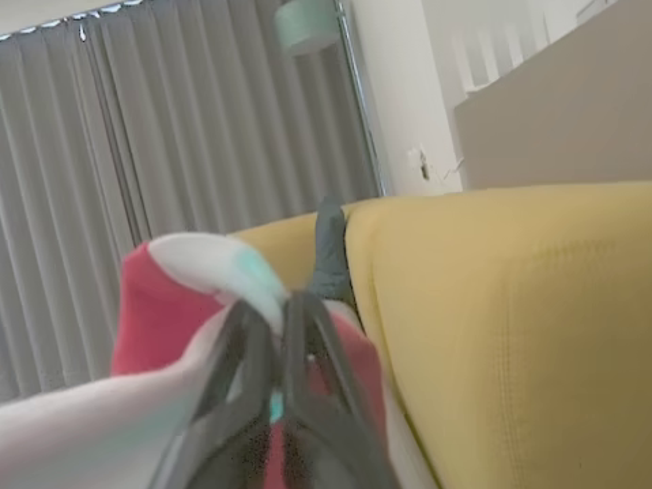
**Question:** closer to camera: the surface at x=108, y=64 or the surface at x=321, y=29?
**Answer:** the surface at x=321, y=29

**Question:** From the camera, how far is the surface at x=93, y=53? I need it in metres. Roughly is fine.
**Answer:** roughly 3.8 m

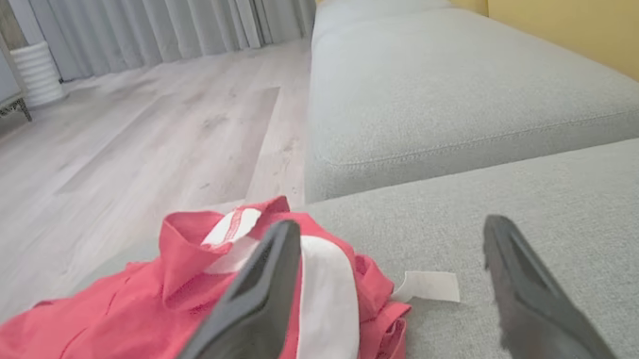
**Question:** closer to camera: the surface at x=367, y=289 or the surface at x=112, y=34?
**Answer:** the surface at x=367, y=289

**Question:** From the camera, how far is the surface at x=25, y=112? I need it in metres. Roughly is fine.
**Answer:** roughly 2.9 m

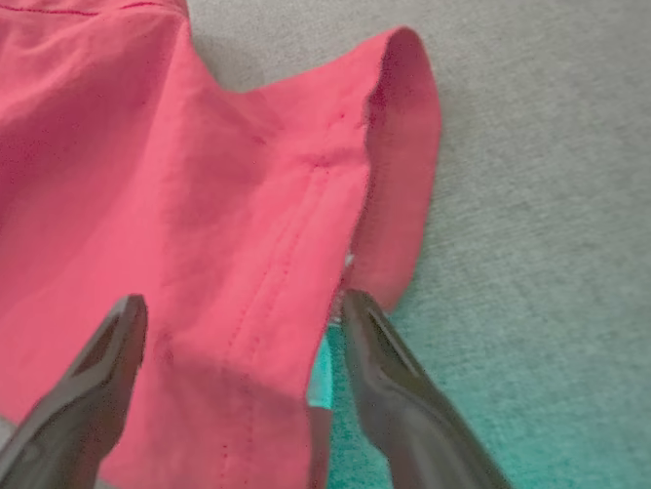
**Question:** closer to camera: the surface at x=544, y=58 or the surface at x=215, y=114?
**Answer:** the surface at x=215, y=114

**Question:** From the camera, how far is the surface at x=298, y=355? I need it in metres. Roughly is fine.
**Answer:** roughly 0.1 m

